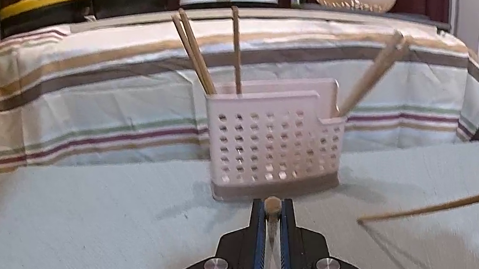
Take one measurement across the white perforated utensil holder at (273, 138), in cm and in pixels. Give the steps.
Actual span ≈ 18.1 cm
Edge pixels: (209, 142), (343, 134)
Span in pixels = √((343 - 209)² + (142 - 134)²) = 134 px
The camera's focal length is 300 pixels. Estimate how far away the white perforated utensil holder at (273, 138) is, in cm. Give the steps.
Distance = focal length · actual span / span in pixels = 300 · 18.1 / 134 = 40.5 cm
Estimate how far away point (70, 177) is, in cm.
41.8
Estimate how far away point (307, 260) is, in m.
0.084
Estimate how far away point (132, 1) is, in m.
0.623
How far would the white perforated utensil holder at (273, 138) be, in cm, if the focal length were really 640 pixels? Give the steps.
Distance = focal length · actual span / span in pixels = 640 · 18.1 / 134 = 86.4 cm
